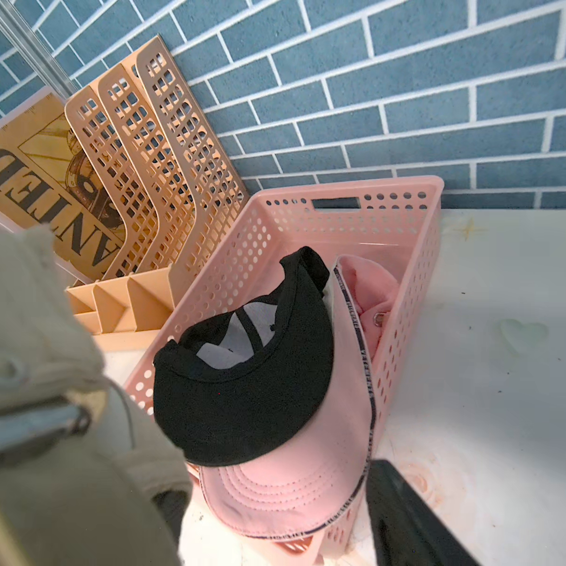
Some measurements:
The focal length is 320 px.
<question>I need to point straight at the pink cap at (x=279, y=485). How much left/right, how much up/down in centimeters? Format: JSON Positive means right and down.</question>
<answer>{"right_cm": 0.7, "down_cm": 11.3}</answer>
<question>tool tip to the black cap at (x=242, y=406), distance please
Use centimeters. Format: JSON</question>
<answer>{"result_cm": 16.3}</answer>
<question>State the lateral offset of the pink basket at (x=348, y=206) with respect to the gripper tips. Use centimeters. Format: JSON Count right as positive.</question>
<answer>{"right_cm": 10.5}</answer>
